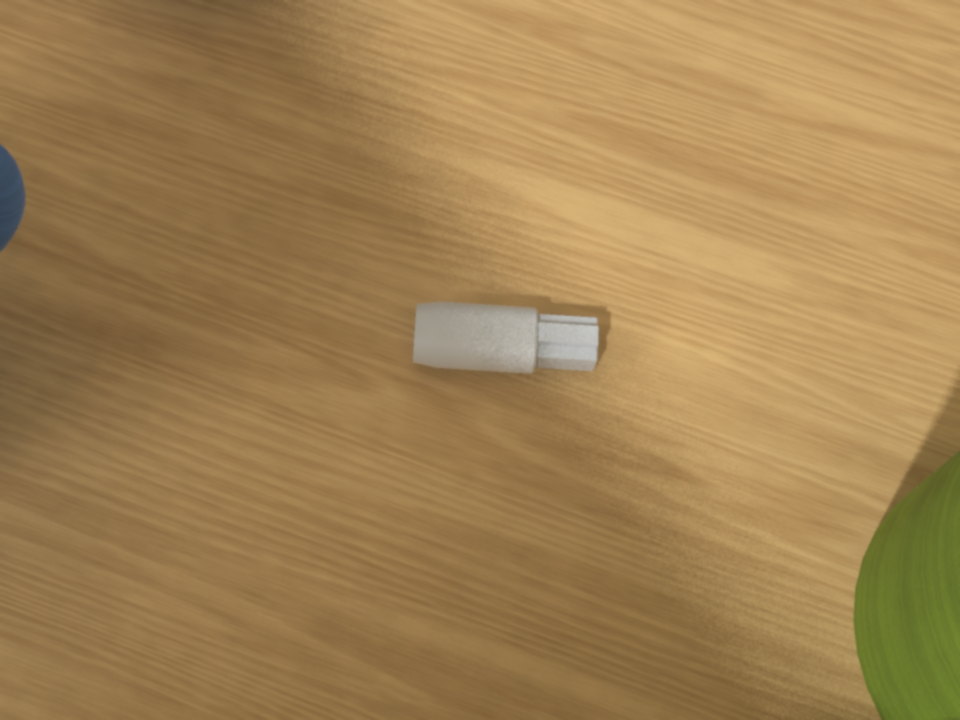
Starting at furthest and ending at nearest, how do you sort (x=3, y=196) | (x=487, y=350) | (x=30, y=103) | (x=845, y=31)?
(x=845, y=31) → (x=30, y=103) → (x=487, y=350) → (x=3, y=196)

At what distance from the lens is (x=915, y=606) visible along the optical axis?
0.898ft

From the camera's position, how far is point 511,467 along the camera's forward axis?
321mm

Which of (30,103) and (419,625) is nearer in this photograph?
(419,625)

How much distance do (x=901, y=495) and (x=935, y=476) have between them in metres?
0.034

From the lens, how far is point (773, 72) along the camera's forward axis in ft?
1.219

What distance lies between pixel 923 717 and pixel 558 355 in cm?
11.6

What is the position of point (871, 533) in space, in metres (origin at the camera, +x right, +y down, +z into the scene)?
(0.095, 0.042, 0.320)

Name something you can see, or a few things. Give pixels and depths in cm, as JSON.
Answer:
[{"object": "plug", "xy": [502, 338], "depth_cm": 32.1}]

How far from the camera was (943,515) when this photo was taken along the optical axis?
0.872 ft

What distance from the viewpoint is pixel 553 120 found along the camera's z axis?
0.361 m

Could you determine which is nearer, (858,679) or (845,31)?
(858,679)

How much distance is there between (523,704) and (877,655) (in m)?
0.080

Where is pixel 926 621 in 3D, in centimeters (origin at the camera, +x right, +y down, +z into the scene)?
(9.1, 5.3, 26.8)

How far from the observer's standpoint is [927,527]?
274 millimetres

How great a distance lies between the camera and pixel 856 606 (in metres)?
0.310

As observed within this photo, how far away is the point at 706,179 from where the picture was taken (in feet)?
1.169

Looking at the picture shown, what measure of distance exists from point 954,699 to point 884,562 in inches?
1.54
